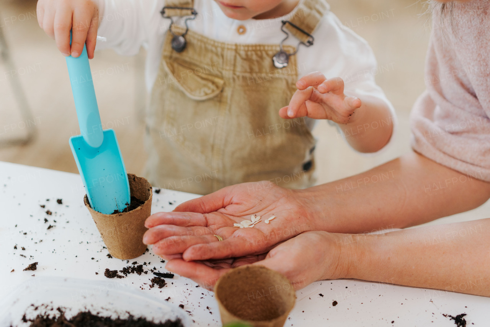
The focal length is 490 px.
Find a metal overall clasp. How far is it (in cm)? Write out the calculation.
Position in the image: (285, 55)
Endpoints: (275, 67), (302, 28)
Size in the image = sqrt((302 - 275)^2 + (67 - 28)^2) = 47 px
True size: about 6.0 cm
Distance = focal length * true size / size in the image = 490 * 6.0 / 47 = 62.6 cm
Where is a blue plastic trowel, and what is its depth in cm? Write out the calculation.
Position in the image: (95, 144)
Endpoints: (75, 58), (111, 212)
Size in the image = sqrt((111 - 75)^2 + (212 - 58)^2) = 158 px
True size: about 16.2 cm
Distance = focal length * true size / size in the image = 490 * 16.2 / 158 = 50.2 cm
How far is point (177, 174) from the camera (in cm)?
72.7
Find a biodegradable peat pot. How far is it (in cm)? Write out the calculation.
Position in the image: (125, 222)
Endpoints: (113, 255), (142, 177)
Size in the image = sqrt((142 - 113)^2 + (255 - 177)^2) = 83 px
True size: about 8.2 cm
Distance = focal length * true size / size in the image = 490 * 8.2 / 83 = 48.4 cm
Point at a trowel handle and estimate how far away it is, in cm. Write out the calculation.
Position in the image: (85, 98)
Endpoints: (70, 40), (94, 146)
Size in the image = sqrt((94 - 70)^2 + (146 - 40)^2) = 109 px
True size: about 10.7 cm
Distance = focal length * true size / size in the image = 490 * 10.7 / 109 = 48.1 cm
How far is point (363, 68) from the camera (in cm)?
62.9
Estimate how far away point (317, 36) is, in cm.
63.4
